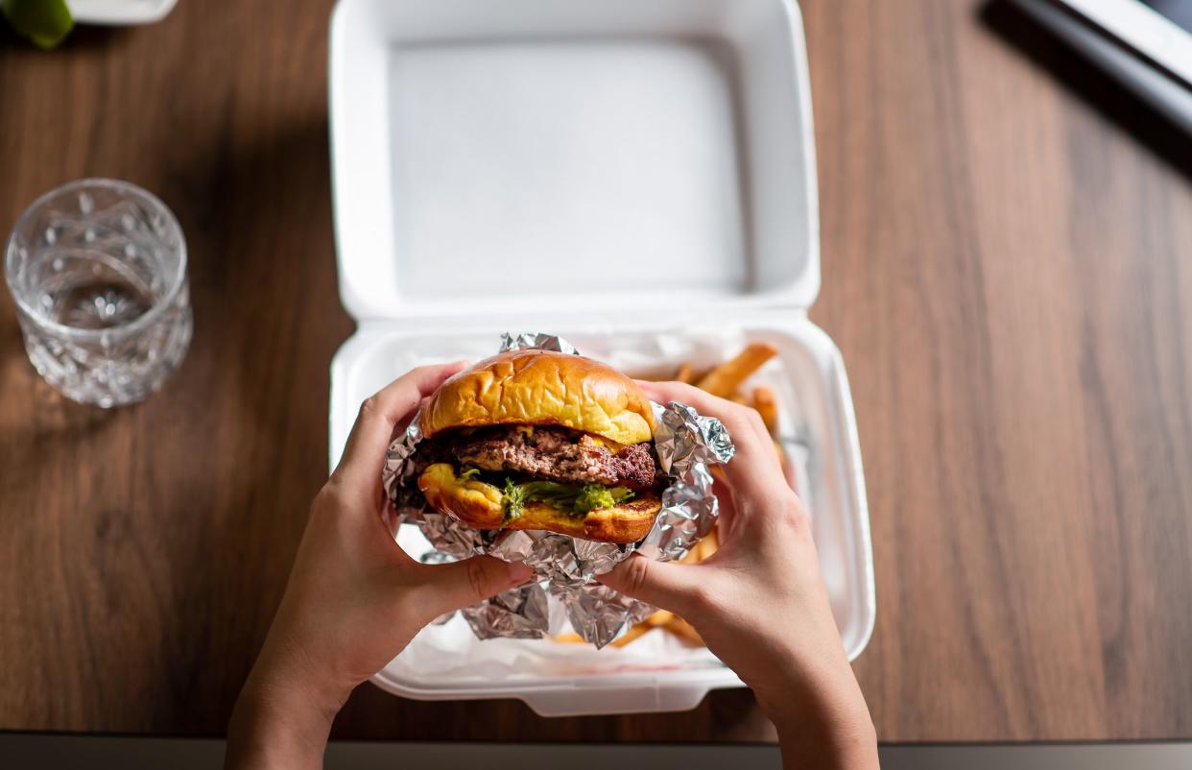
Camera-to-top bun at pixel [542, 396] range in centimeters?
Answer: 51.4 cm, roughly.
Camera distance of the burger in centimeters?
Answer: 52.9 cm from the camera.
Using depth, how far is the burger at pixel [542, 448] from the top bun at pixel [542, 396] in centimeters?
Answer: About 2.6 cm, straight-line.
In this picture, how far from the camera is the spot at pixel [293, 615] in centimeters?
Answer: Estimated at 56.8 cm.
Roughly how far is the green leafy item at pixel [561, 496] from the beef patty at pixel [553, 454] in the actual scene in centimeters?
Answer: About 1.8 cm apart.
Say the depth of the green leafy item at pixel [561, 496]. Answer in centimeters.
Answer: I'd estimate 52.4 cm.
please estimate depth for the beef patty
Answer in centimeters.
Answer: Its depth is about 52.6 cm.
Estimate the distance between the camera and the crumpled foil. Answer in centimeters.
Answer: Around 54.9 cm.
